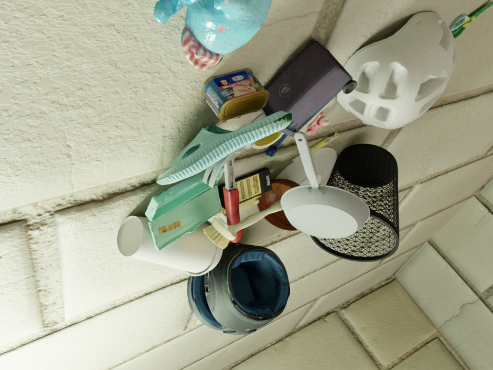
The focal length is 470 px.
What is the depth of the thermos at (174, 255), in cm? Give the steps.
Edges: (117, 241), (222, 251)
Actual size across the line of sight ≈ 22.9 cm
Size in the image = √((222 − 117)² + (251 − 241)²) = 105 px
Depth = focal length × actual size / size in the image = 470 × 22.9 / 105 = 102.5 cm
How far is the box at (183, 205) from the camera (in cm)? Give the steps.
Edges: (149, 226), (218, 187)
Actual size across the line of sight ≈ 16.0 cm
Size in the image = √((218 − 149)² + (226 − 187)²) = 79 px
Depth = focal length × actual size / size in the image = 470 × 16.0 / 79 = 95.2 cm
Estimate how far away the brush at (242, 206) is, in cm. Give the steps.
Edges: (220, 212), (258, 199)
Actual size across the line of sight ≈ 9.7 cm
Size in the image = √((258 − 220)² + (212 − 199)²) = 40 px
Depth = focal length × actual size / size in the image = 470 × 9.7 / 40 = 114.0 cm
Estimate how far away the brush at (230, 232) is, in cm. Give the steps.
Edges: (215, 244), (279, 201)
Actual size across the line of sight ≈ 17.0 cm
Size in the image = √((279 − 215)² + (244 − 201)²) = 77 px
Depth = focal length × actual size / size in the image = 470 × 17.0 / 77 = 103.8 cm
